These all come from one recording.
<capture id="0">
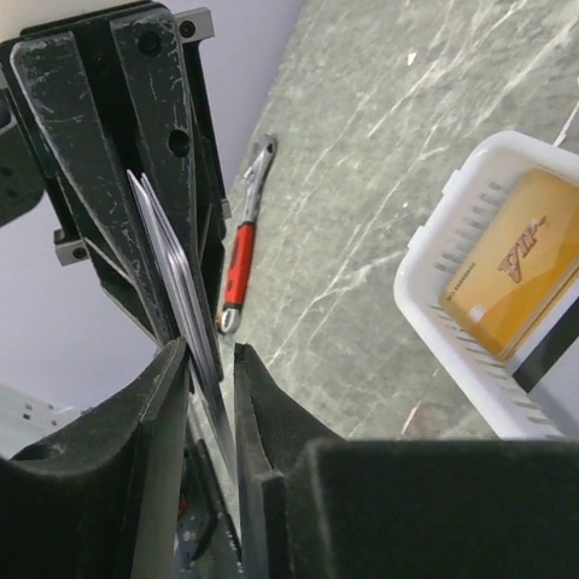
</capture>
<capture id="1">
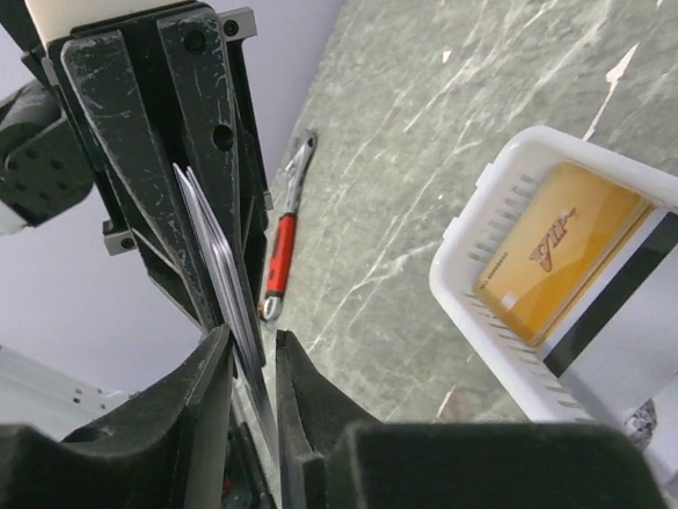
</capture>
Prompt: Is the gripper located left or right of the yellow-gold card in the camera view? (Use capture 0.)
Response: Left.

